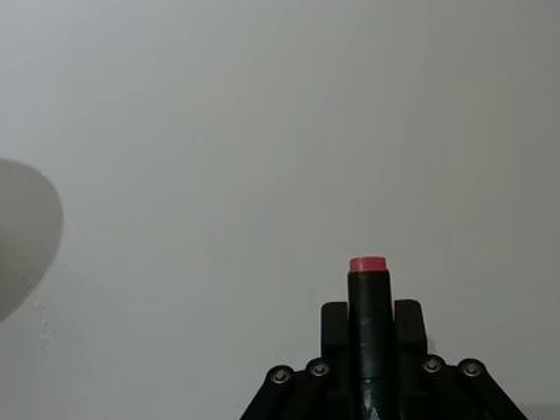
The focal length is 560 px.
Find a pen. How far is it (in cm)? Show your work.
Pixel: (369, 338)
Endpoints: (350, 346), (394, 344)
Apparent span = √((394 - 350)² + (346 - 344)²) = 44 px
Actual span ≈ 1.2 cm
Distance = focal length × actual span / apparent span = 560 × 1.2 / 44 = 15.3 cm
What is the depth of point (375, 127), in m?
0.32
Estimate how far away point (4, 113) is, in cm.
31.7
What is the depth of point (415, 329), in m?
0.15
